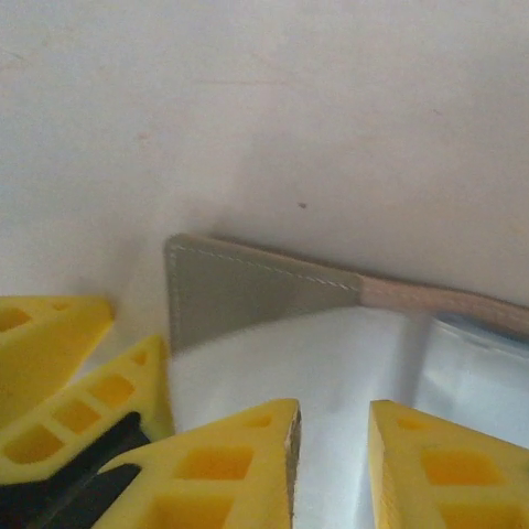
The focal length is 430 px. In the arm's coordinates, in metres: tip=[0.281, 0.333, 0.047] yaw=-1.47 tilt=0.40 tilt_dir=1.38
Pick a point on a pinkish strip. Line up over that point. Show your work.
Pinkish strip: at (441, 295)
Where the gripper would land: (378, 345)
Gap right in the image ≈ 0.016 m
Gap up in the image ≈ 0.018 m
Image right, in the arm's axes = (cos(yaw), sin(yaw)) = (cos(-1.47), sin(-1.47)) = (0.101, -0.995)
Image up, in the arm's axes = (-sin(yaw), cos(yaw)) = (0.995, 0.101)
Move = gap right × image right + gap up × image up = 0.016 × (0.101, -0.995) + 0.018 × (0.995, 0.101) = (0.020, -0.014) m
Goal = tip + move = (0.281, 0.333) + (0.020, -0.014) = (0.301, 0.319) m
Length of the move = √(0.020² + (-0.014)²) = 0.024 m
Already lined up (within 0.02 m)? 0.024 ≥ 0.02, so no
